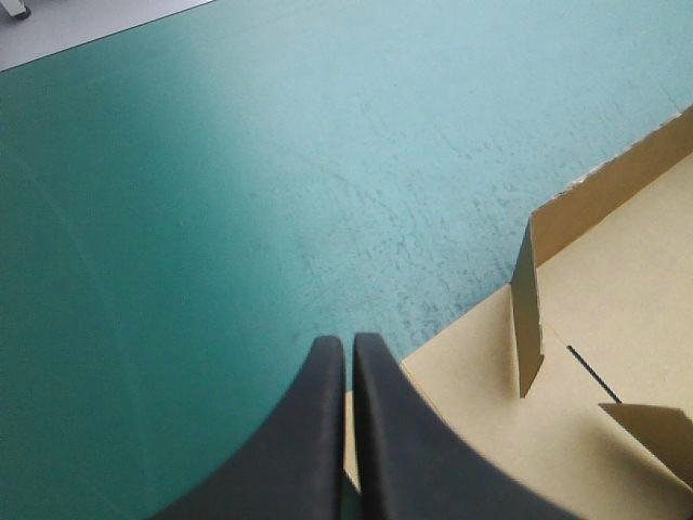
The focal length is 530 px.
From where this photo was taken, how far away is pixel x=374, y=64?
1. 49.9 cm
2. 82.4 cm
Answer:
1
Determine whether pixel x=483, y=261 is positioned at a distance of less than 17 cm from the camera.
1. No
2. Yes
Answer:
1
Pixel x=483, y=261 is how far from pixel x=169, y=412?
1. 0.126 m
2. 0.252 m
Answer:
2
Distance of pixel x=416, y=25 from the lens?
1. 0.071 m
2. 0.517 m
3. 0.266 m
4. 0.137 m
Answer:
2
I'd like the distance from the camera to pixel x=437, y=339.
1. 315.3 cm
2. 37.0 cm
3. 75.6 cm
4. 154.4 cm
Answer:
2
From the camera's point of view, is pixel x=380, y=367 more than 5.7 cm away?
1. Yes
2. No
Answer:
1
